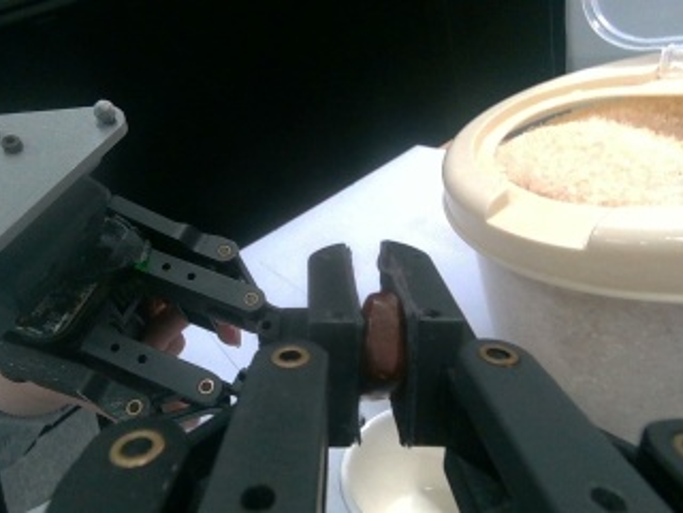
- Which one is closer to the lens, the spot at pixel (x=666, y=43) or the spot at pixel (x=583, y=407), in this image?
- the spot at pixel (x=583, y=407)
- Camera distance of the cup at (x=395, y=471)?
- about 23.3 centimetres
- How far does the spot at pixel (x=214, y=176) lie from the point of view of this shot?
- about 119.4 centimetres
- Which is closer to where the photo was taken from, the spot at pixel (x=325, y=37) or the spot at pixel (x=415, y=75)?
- the spot at pixel (x=325, y=37)
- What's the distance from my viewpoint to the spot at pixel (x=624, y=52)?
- about 27.1 centimetres
